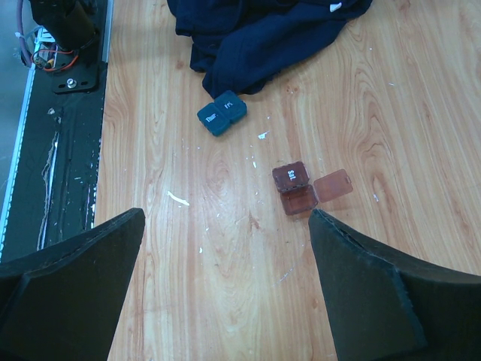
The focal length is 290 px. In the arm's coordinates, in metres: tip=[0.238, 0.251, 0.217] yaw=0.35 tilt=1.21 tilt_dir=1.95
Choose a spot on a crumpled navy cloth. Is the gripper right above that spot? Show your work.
Crumpled navy cloth: pixel (259, 34)
Where the gripper would land: (243, 254)
Error right in the image ≈ 0.025 m
Error up in the image ≈ 0.263 m
Image right, in the arm's axes = (cos(yaw), sin(yaw)) = (cos(0.35), sin(0.35)) = (0.939, 0.343)
Image up, in the arm's axes = (-sin(yaw), cos(yaw)) = (-0.343, 0.939)
Move = error right × image right + error up × image up = 0.025 × (0.939, 0.343) + 0.263 × (-0.343, 0.939) = (-0.067, 0.256) m
Goal = tip + move = (0.238, 0.251) + (-0.067, 0.256) = (0.171, 0.507) m
Length of the move = √((-0.067)² + 0.256²) = 0.265 m
Lined up (within 0.02 m)? 0.265 ≥ 0.02, so no
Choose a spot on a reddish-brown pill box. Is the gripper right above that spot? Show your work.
Reddish-brown pill box: pixel (298, 189)
Where the gripper would land: (243, 254)
Error right in the image ≈ 0.066 m
Error up in the image ≈ 0.072 m
Image right, in the arm's axes = (cos(yaw), sin(yaw)) = (cos(0.35), sin(0.35)) = (0.939, 0.343)
Image up, in the arm's axes = (-sin(yaw), cos(yaw)) = (-0.343, 0.939)
Move = error right × image right + error up × image up = 0.066 × (0.939, 0.343) + 0.072 × (-0.343, 0.939) = (0.037, 0.090) m
Goal = tip + move = (0.238, 0.251) + (0.037, 0.090) = (0.275, 0.341) m
Length of the move = √(0.037² + 0.090²) = 0.097 m
Lined up (within 0.02 m)? 0.097 ≥ 0.02, so no
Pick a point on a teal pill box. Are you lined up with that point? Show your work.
Teal pill box: pixel (222, 113)
Where the gripper would land: (243, 254)
Error right in the image ≈ -0.025 m
Error up in the image ≈ 0.175 m
Image right, in the arm's axes = (cos(yaw), sin(yaw)) = (cos(0.35), sin(0.35)) = (0.939, 0.343)
Image up, in the arm's axes = (-sin(yaw), cos(yaw)) = (-0.343, 0.939)
Move = error right × image right + error up × image up = -0.025 × (0.939, 0.343) + 0.175 × (-0.343, 0.939) = (-0.084, 0.156) m
Goal = tip + move = (0.238, 0.251) + (-0.084, 0.156) = (0.154, 0.407) m
Length of the move = √((-0.084)² + 0.156²) = 0.177 m
Lined up (within 0.02 m)? 0.177 ≥ 0.02, so no
